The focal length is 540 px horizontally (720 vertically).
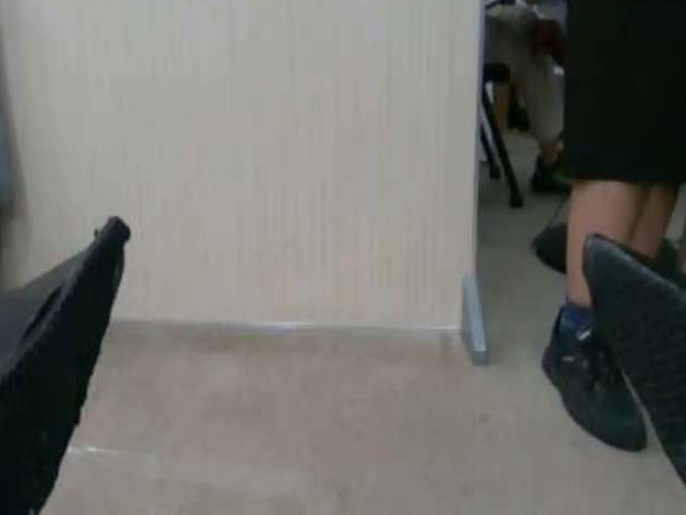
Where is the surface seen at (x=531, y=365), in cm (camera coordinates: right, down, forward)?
(39.6, 17.1, 115.7)

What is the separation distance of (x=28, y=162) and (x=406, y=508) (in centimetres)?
105.1

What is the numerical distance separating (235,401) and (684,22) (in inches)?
34.95

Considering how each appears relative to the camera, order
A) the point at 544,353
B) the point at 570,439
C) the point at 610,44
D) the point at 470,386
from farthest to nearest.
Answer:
the point at 544,353 → the point at 470,386 → the point at 570,439 → the point at 610,44

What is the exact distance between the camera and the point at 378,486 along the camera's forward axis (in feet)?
2.786

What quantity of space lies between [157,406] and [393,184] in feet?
1.983

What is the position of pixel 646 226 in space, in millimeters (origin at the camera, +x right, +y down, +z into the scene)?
(542, -41, 986)

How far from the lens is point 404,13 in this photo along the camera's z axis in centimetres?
112.3

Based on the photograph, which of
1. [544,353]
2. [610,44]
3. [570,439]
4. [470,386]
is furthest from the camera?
[544,353]

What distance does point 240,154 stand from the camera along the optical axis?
1.209 m

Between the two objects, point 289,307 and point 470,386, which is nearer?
point 470,386

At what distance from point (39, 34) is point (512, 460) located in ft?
3.874

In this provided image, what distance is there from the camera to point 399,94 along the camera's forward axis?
3.802 feet

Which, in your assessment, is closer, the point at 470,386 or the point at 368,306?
the point at 470,386

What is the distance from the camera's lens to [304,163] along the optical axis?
1205 millimetres

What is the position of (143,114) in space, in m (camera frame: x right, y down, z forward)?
(-0.451, -0.244, 1.202)

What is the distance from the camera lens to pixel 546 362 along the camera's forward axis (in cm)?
111.4

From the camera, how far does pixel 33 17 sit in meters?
1.169

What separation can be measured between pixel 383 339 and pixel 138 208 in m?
0.617

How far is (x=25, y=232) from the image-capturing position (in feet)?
4.213

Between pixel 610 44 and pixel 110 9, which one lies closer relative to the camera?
pixel 610 44

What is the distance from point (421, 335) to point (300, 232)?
334 mm

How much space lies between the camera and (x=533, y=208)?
212.7 cm
